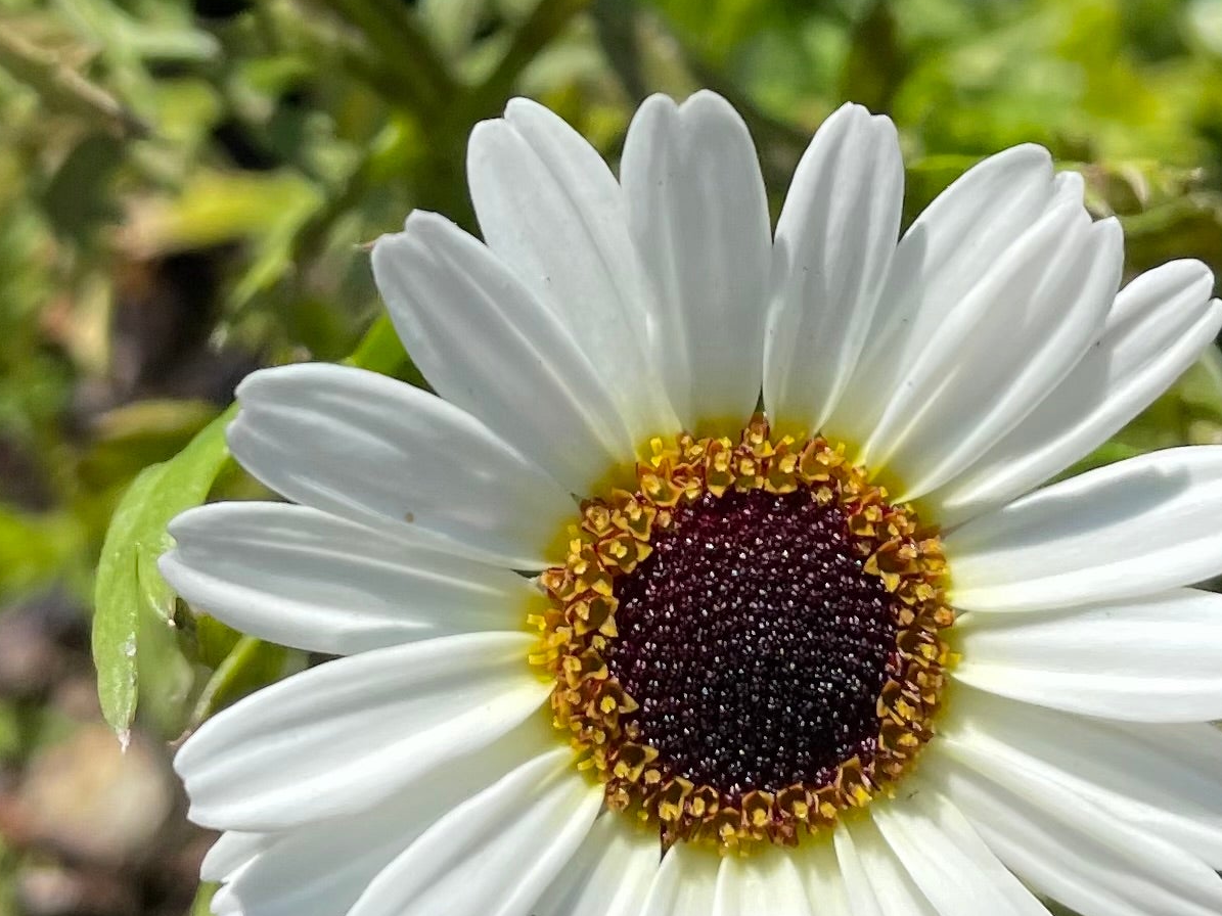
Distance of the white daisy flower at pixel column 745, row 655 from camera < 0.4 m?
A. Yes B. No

A. Yes

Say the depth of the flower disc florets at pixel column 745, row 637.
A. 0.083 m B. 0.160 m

B. 0.160 m

